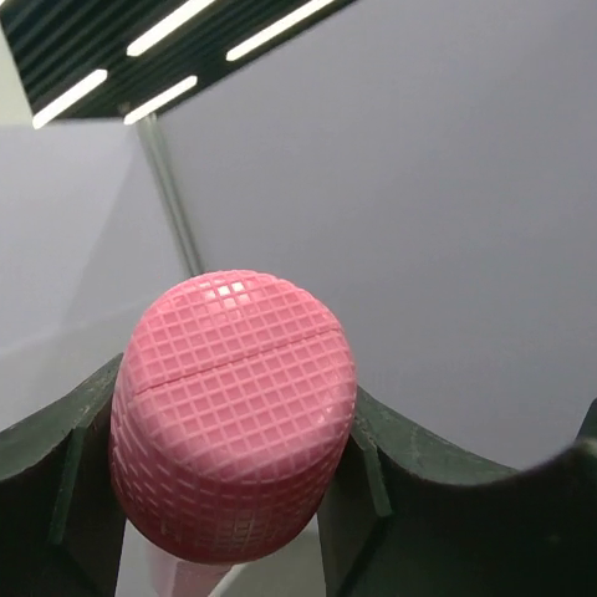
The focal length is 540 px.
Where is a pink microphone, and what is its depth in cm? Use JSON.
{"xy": [235, 379], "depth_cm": 8.2}
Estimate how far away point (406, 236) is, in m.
0.872
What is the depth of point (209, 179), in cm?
107.6
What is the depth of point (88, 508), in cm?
9.1
